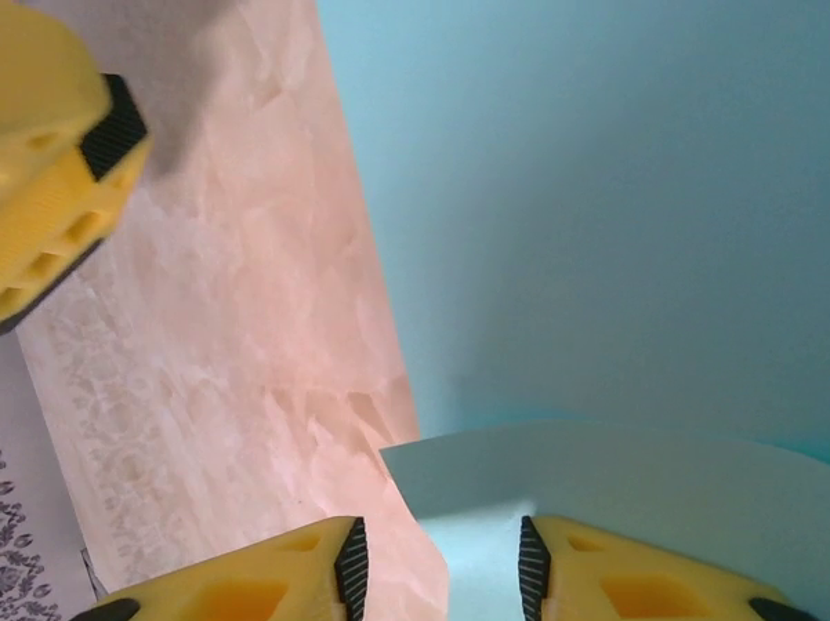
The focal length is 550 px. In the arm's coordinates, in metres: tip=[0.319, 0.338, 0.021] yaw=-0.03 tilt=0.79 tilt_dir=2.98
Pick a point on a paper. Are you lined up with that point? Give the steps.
Paper: at (768, 514)
Going straight down, the gripper lands at: (460, 531)
Offset right in the image ≈ 0.042 m
Offset up in the image ≈ 0.023 m
Image right, in the arm's axes = (cos(yaw), sin(yaw)) = (cos(-0.03), sin(-0.03)) = (1.000, -0.030)
Image up, in the arm's axes = (-sin(yaw), cos(yaw)) = (0.030, 1.000)
Move = offset right × image right + offset up × image up = 0.042 × (1.000, -0.030) + 0.023 × (0.030, 1.000) = (0.043, 0.022) m
Goal = tip + move = (0.319, 0.338) + (0.043, 0.022) = (0.362, 0.360) m
Distance to move = √(0.043² + 0.022²) = 0.048 m
Lined up (within 0.02 m)? 0.048 ≥ 0.02, so no
